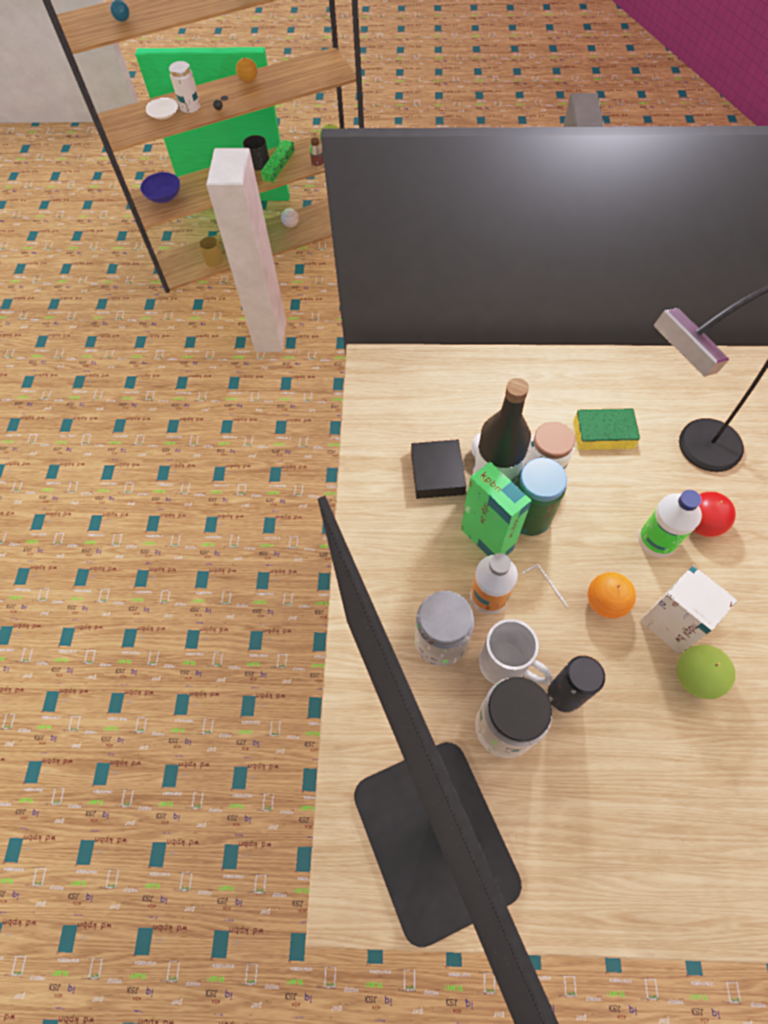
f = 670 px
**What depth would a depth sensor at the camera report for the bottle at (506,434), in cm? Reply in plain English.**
Relative to the camera, the bottle at (506,434) sits at a depth of 96.2 cm.

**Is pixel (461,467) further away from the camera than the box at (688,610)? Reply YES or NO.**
YES

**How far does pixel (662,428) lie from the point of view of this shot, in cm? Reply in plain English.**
The distance between the lens and pixel (662,428) is 122.1 cm.

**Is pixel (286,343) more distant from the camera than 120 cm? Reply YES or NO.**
YES

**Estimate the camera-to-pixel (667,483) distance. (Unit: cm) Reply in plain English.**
Relative to the camera, pixel (667,483) sits at a depth of 116.9 cm.

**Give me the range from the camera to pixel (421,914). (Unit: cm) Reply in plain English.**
Seen from the camera, pixel (421,914) lies at a depth of 87.4 cm.

